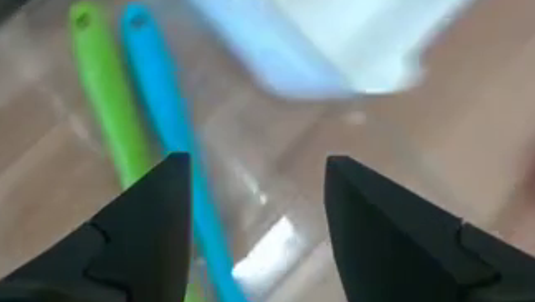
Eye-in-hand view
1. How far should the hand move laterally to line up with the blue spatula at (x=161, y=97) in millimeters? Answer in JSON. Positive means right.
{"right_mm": -32}
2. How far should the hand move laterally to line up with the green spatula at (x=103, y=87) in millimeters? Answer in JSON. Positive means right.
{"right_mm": -57}
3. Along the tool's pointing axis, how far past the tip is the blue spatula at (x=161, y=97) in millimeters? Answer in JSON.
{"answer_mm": 121}
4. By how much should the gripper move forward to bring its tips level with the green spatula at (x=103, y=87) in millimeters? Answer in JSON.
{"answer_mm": 119}
